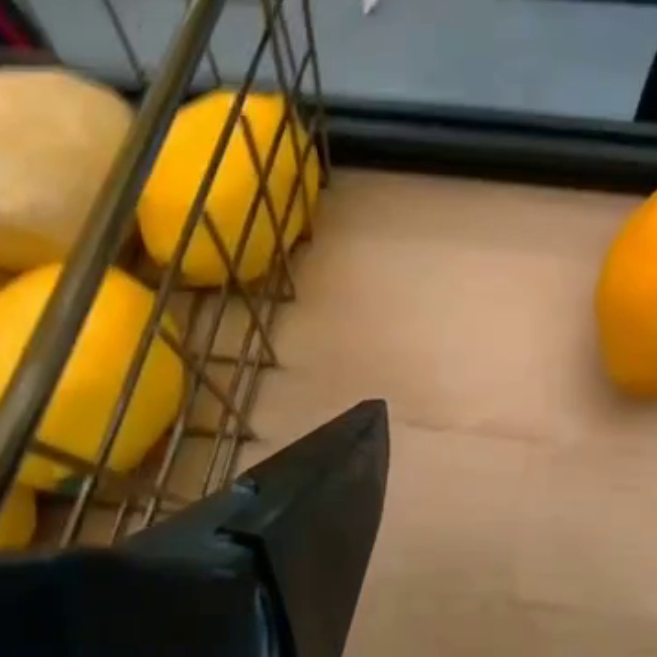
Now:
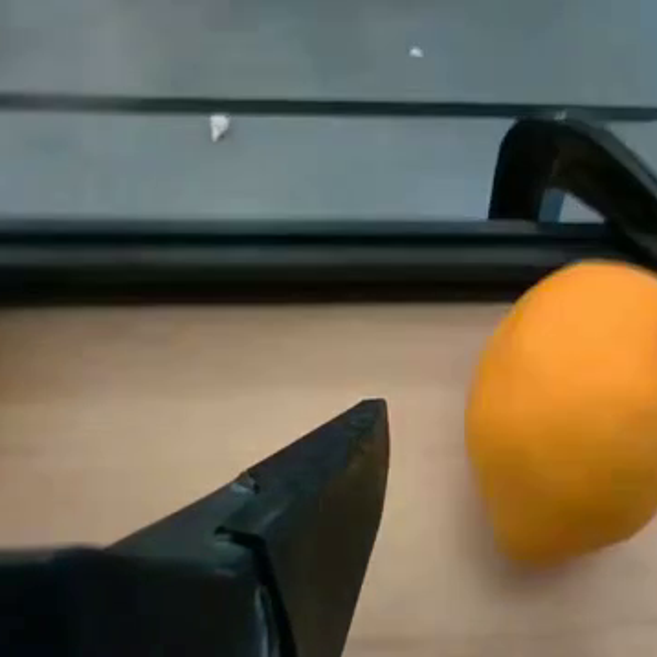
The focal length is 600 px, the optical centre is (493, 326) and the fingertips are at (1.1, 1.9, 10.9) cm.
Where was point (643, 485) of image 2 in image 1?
out of view
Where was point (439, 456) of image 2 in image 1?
[574, 307]
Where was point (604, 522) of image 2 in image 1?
out of view
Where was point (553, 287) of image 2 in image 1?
out of view
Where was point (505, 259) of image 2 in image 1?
[646, 159]
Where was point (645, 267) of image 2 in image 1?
out of view
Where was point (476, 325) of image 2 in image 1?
[613, 214]
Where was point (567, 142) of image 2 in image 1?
out of view
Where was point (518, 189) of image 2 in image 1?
out of view
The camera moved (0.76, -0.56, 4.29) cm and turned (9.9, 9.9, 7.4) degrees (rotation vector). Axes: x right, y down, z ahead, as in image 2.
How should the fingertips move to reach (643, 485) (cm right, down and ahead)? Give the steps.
Match in image 1: out of view, so can't triangulate
Estimated depth ≈ 13.5 cm
Right of the camera = (x − centre x) × depth ÷ focal length = (643 − 493) × 13.5 ÷ 600 = 3.4 cm
Down from the camera = (y − centre y) × depth ÷ focal length = (485 − 326) × 13.5 ÷ 600 = 3.6 cm
From the fingertips = (right, down, depth) − fingertips = (3.4, 3.6, 13.5) − (1.1, 1.9, 10.9) = (2.3, 1.7, 2.6) cm
Between the fingers? no
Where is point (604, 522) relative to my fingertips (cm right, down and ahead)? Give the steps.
Match in image 1: out of view, so can't triangulate
Estimated depth ≈ 13.5 cm
Right of the camera = (x − centre x) × depth ÷ focal length = (604 − 493) × 13.5 ÷ 600 = 2.5 cm
Down from the camera = (y − centre y) × depth ÷ focal length = (522 − 326) × 13.5 ÷ 600 = 4.4 cm
From the fingertips = (right, down, depth) − fingertips = (2.5, 4.4, 13.5) − (1.1, 1.9, 10.9) = (1.4, 2.5, 2.6) cm
Between the fingers? no
